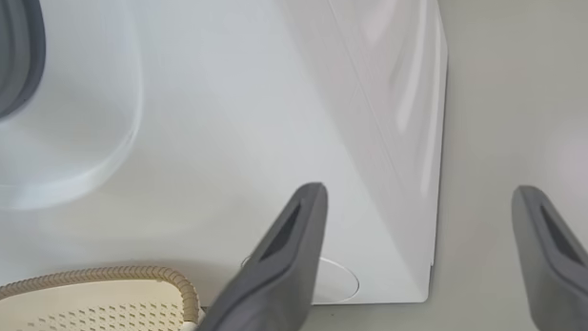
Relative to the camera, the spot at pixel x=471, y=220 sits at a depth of 0.461m.
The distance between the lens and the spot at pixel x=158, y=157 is 0.331m.
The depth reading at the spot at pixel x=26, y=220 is 0.449m.
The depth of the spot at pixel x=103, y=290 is 0.470m.
